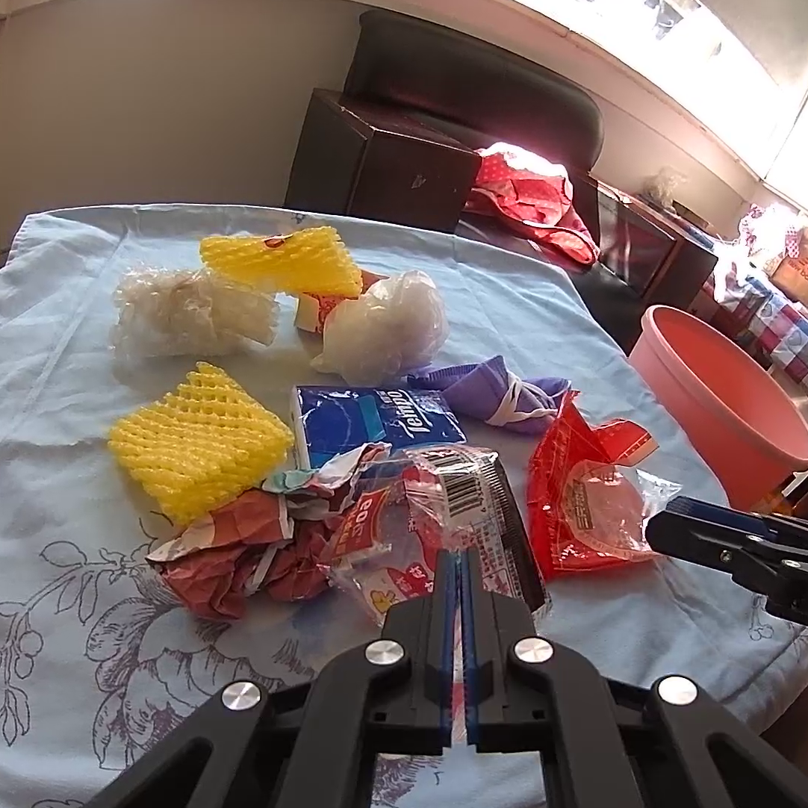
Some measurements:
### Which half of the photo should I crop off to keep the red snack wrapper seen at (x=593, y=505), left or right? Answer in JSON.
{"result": "left"}

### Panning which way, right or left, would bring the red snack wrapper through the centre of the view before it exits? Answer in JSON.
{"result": "right"}

